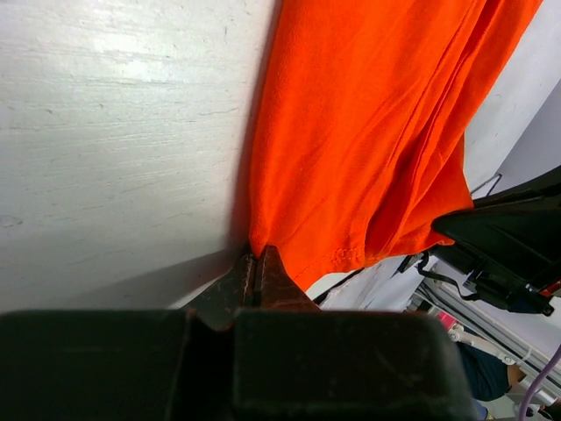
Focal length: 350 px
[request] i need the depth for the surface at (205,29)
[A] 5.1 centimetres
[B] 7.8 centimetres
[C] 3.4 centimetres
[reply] B
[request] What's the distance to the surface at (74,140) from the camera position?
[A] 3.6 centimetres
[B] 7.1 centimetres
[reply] B
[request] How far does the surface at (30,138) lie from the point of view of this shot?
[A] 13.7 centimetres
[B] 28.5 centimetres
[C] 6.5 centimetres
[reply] C
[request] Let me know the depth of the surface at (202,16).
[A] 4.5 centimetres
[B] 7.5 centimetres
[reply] B
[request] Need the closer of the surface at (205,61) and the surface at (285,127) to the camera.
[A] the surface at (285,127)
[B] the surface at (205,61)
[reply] B
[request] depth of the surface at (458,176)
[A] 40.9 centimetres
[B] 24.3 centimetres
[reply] B
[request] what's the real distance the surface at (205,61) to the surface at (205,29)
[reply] 0.7 centimetres
